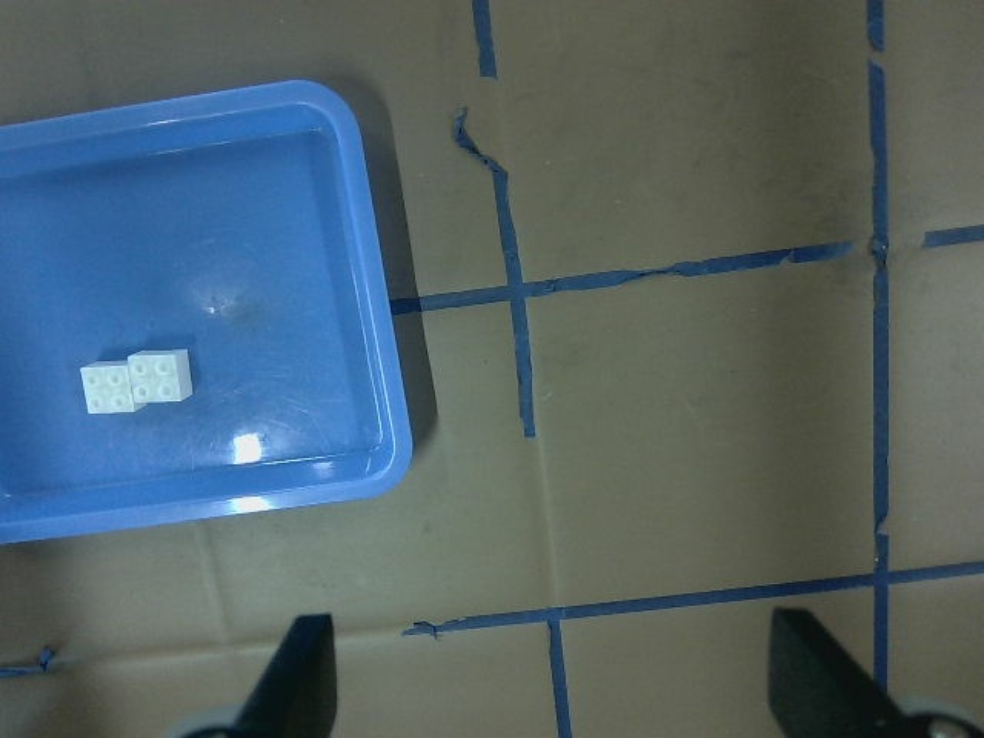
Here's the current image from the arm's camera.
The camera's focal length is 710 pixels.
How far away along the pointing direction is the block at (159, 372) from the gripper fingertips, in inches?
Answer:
12.4 in.
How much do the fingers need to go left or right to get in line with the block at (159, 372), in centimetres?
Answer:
Left by 23.6 cm.
